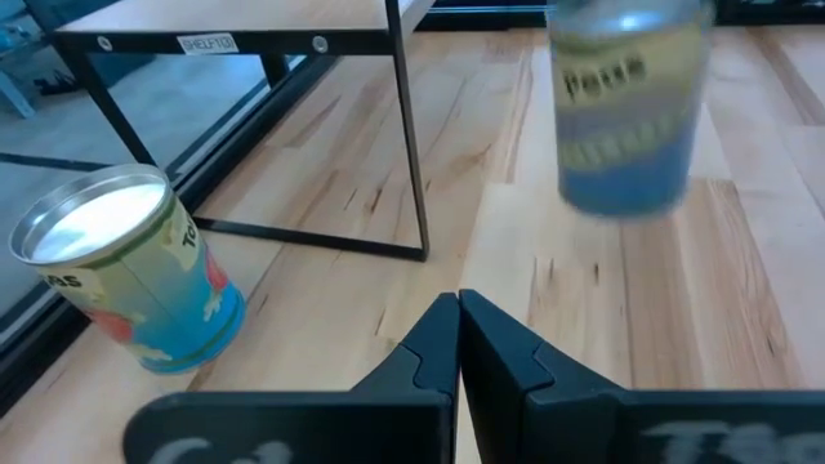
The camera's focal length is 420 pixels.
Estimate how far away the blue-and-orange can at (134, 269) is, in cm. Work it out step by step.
Physical size ≈ 6.7 cm
Edge pixels: (91, 320), (185, 210)
Apparent size = √((185 − 91)² + (320 − 210)²) = 145 px
Distance from the camera = focal length × physical size ÷ apparent size = 420 × 6.7 ÷ 145 = 19.4 cm
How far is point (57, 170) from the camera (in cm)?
204.6
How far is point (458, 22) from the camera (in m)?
0.545
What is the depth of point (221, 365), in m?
0.238
